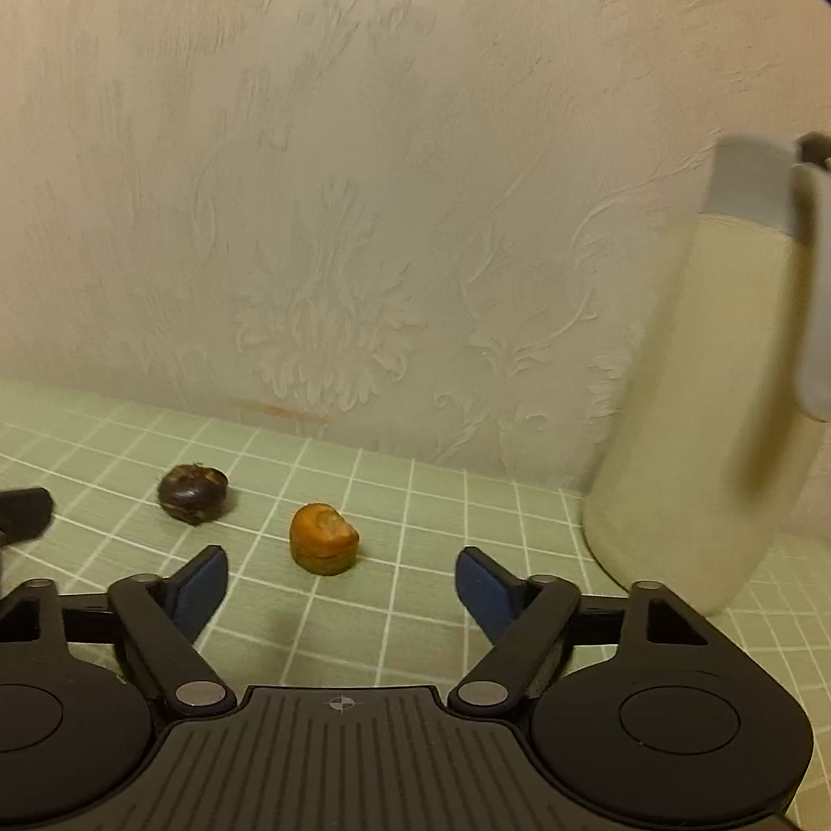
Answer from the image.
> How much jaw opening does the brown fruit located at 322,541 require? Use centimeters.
3.4 cm
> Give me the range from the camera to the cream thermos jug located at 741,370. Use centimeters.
16.7 cm
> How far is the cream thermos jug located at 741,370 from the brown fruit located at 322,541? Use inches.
8.7 in
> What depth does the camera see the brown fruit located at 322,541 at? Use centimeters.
23.1 cm
